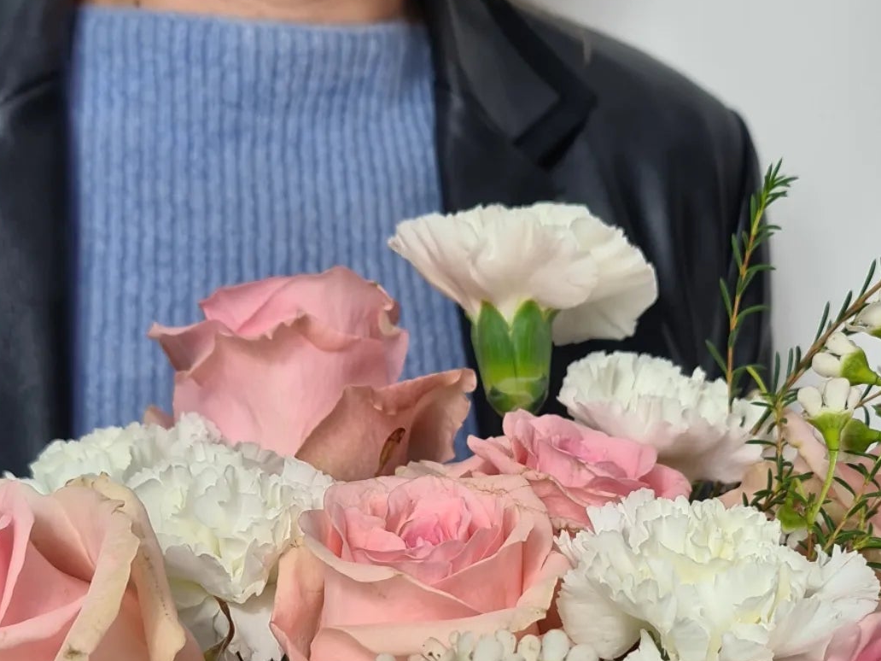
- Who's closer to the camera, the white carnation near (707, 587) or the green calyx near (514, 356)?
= white carnation
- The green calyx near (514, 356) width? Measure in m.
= 0.018
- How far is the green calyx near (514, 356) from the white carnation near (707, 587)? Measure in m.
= 0.108
